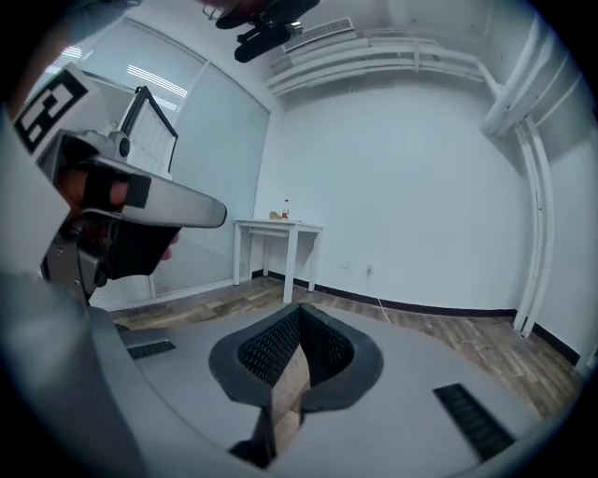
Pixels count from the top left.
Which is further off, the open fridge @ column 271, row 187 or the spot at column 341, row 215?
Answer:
Not in this picture.
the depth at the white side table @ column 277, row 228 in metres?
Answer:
1.17 meters.
